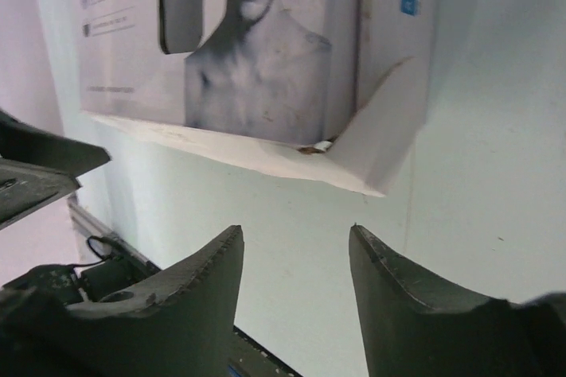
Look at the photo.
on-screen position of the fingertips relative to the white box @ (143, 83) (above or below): below
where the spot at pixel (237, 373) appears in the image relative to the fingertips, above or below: below
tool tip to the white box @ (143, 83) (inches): 5.3
